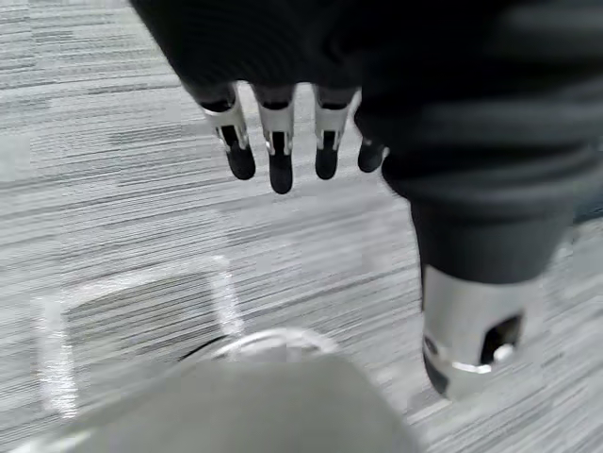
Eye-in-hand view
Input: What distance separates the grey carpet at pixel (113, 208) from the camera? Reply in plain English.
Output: The camera is separated from the grey carpet at pixel (113, 208) by 52.6 cm.
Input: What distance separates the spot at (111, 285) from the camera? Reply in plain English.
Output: The camera is separated from the spot at (111, 285) by 49.7 cm.
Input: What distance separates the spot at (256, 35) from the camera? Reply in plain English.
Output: The camera is separated from the spot at (256, 35) by 6.7 cm.
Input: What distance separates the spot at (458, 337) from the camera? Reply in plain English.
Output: The camera is separated from the spot at (458, 337) by 7.1 cm.
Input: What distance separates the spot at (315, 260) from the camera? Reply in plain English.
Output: The camera is separated from the spot at (315, 260) by 60.8 cm.
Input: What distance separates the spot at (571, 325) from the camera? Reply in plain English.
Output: The camera is separated from the spot at (571, 325) by 77.8 cm.
